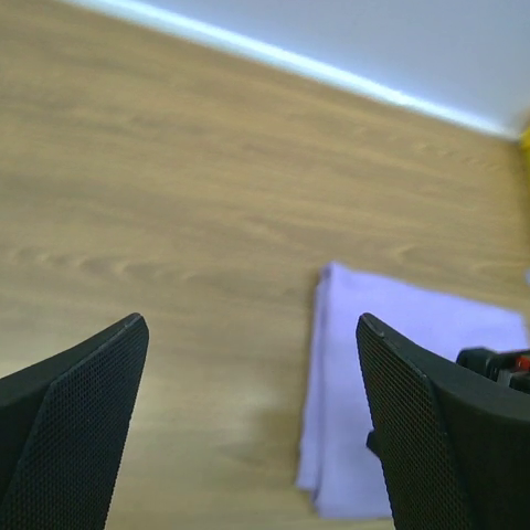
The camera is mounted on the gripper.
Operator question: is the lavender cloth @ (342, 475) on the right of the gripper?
yes
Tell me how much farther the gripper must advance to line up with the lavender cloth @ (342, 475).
That'd be 21 millimeters.
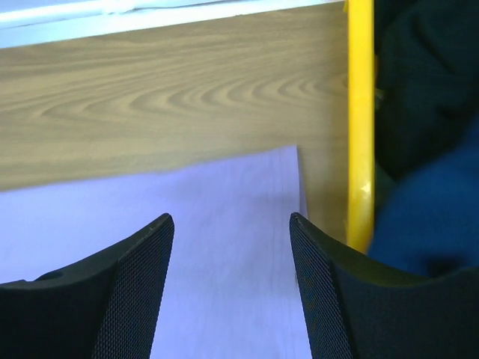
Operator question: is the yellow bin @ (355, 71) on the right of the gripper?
yes
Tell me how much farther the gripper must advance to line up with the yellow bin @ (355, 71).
That'd be 63 millimeters.
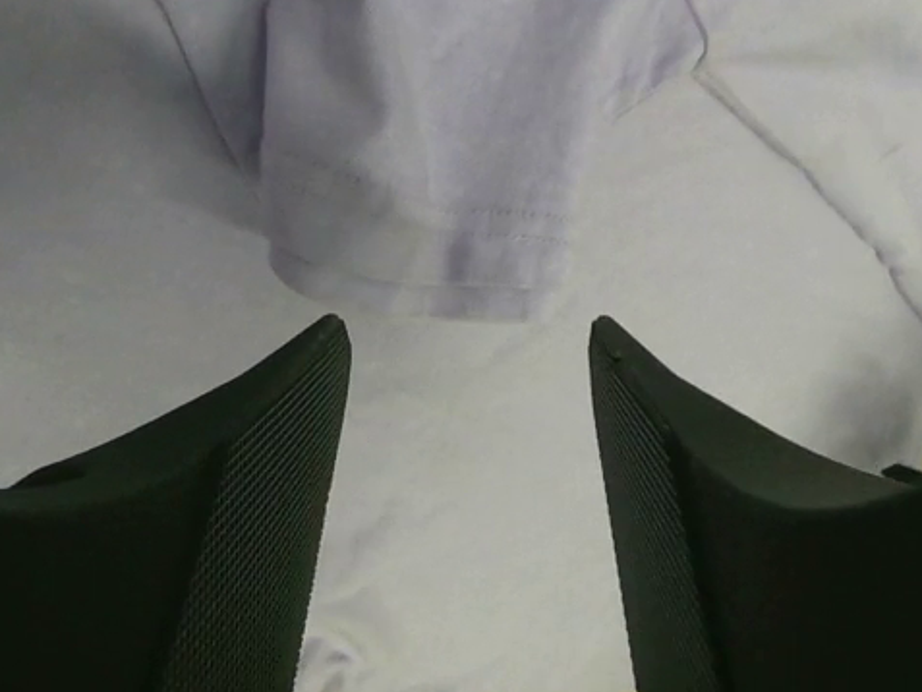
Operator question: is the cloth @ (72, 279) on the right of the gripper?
no
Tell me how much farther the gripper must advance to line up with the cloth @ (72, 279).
That'd be 25 millimeters.
